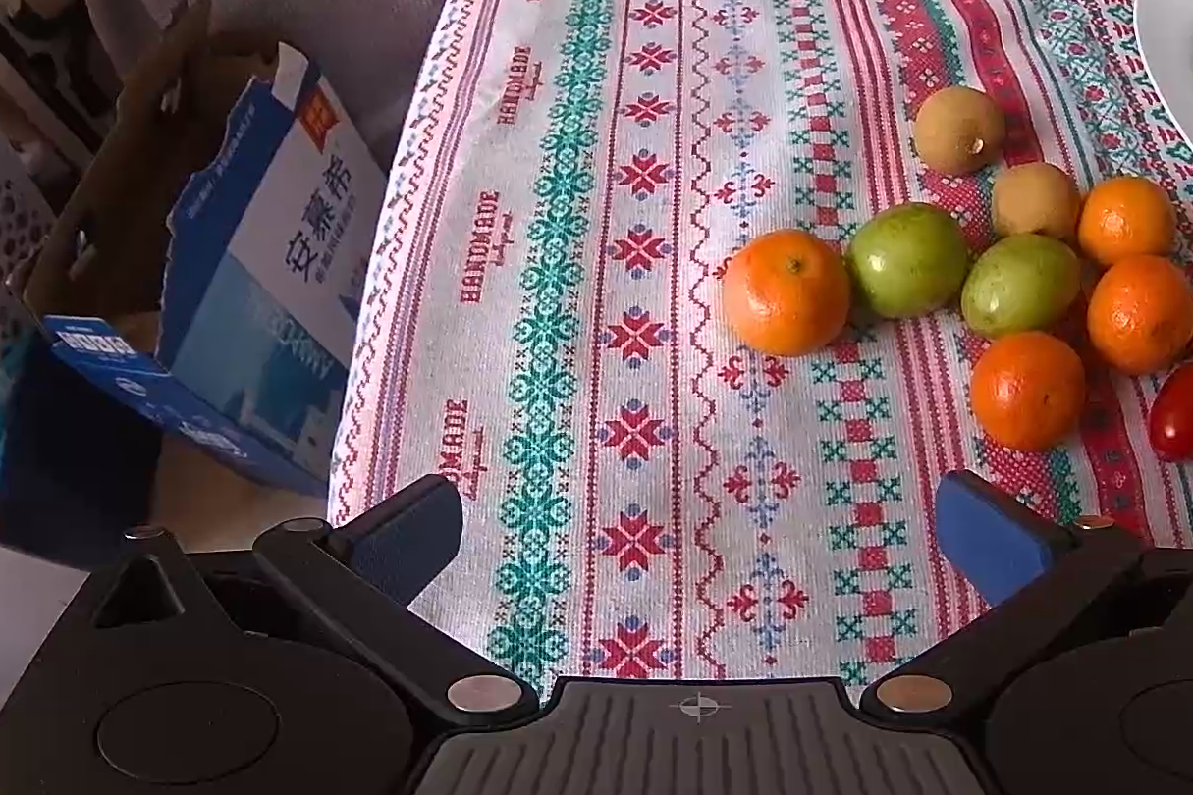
Would a 5 cm gap between the fingers be too small for the orange seen at 785,288?
[a] Yes
[b] No
Answer: b
Relative to the orange seen at 785,288, where is the brown round fruit seen at 958,129 along the camera's left/right, up/down and forward/back axes?
[a] left 6 cm; down 5 cm; forward 3 cm
[b] left 6 cm; up 5 cm; forward 3 cm
[c] right 6 cm; down 5 cm; forward 3 cm
[d] right 6 cm; up 5 cm; forward 3 cm
Answer: d
